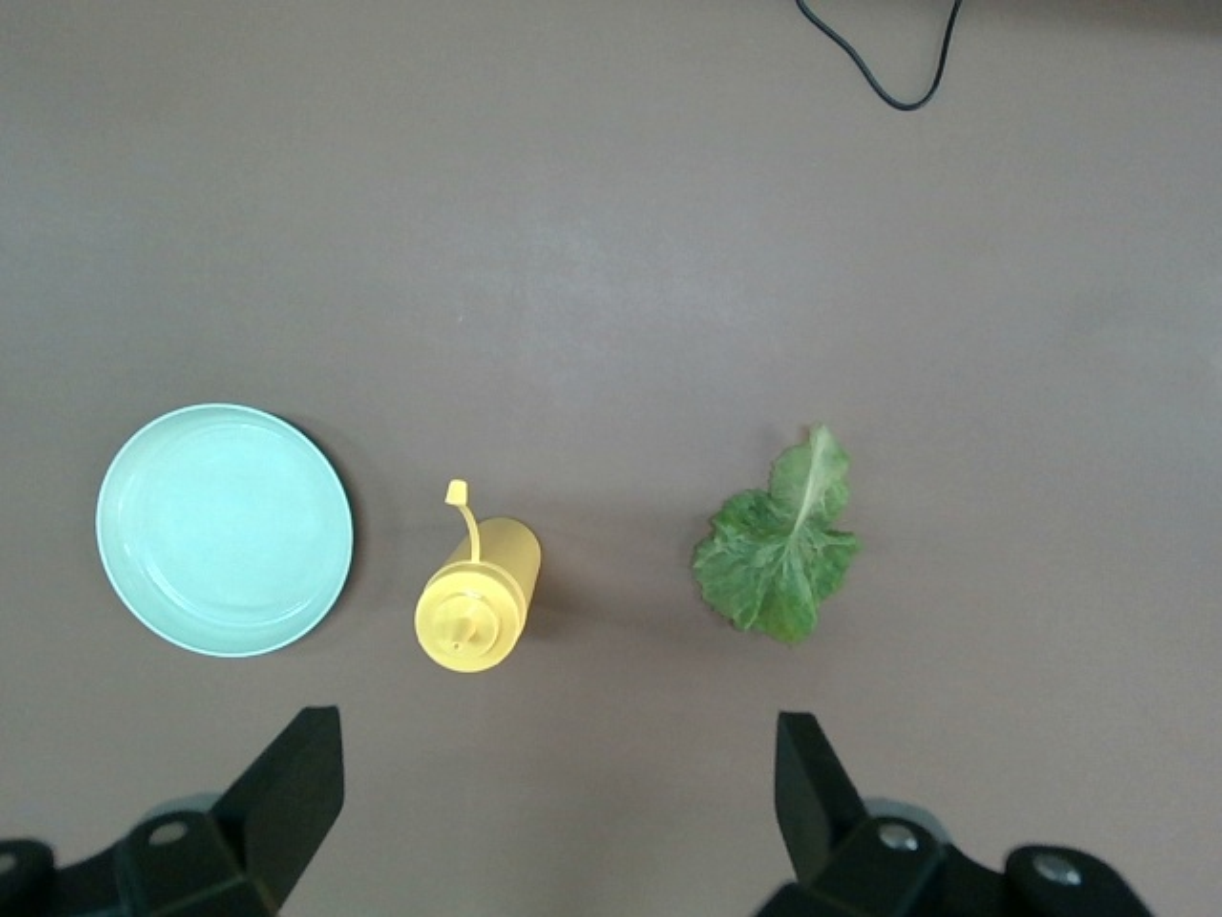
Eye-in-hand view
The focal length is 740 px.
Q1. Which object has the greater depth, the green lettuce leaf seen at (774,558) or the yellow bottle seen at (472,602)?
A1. the green lettuce leaf

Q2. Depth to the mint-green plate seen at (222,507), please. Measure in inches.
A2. 23 inches

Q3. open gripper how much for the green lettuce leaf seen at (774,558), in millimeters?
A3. 108 millimeters

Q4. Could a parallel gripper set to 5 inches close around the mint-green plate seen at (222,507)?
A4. nope

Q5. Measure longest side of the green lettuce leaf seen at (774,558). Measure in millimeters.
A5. 160 millimeters

